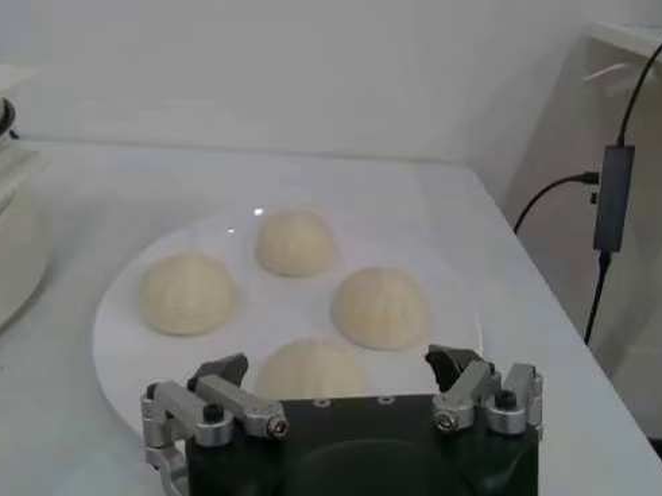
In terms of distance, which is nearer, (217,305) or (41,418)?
(41,418)

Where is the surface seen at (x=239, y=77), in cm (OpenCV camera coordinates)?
(-13.3, -24.6, 63.9)

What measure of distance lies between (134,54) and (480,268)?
0.546m

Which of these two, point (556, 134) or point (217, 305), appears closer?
point (217, 305)

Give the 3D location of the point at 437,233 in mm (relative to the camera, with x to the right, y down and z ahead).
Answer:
(127, -17, 538)

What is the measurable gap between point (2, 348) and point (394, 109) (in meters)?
0.563

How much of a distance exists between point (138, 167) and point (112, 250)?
21.1cm

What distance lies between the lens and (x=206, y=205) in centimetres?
55.6

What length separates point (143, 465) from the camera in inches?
10.46

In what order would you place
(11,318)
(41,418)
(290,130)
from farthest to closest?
(290,130) > (11,318) > (41,418)

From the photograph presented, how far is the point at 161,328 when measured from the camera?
1.165ft

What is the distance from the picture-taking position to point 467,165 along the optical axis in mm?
720

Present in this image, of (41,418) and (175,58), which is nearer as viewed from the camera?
(41,418)

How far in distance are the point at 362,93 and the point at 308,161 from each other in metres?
0.127

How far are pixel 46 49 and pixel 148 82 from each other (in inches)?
5.63

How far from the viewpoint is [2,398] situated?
0.299 m

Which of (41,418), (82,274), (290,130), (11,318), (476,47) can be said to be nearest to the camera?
(41,418)

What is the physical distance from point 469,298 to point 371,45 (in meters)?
0.391

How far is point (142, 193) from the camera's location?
22.48 inches

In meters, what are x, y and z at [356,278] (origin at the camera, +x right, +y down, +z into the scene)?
(0.023, 0.028, 0.404)

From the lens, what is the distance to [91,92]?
64.6 cm

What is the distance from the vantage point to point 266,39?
61.1cm

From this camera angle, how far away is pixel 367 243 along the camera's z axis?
488 millimetres
